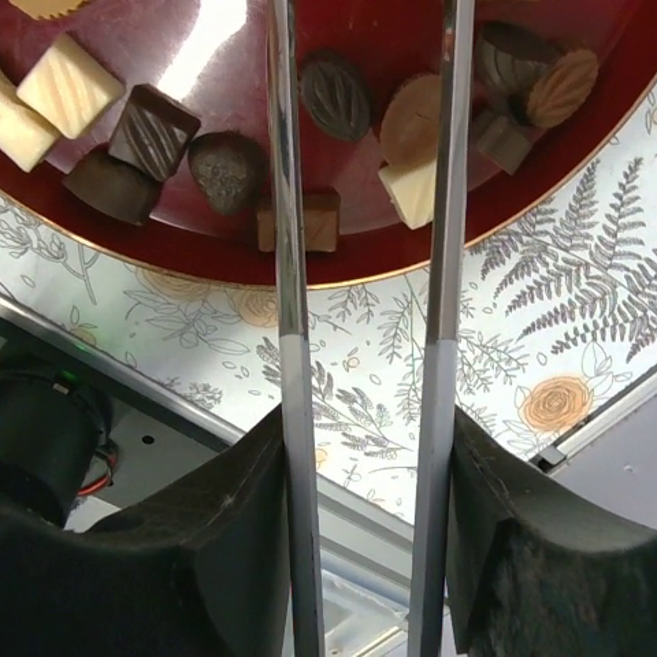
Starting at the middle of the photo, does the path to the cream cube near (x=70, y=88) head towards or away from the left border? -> towards
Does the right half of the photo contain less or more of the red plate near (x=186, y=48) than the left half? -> less
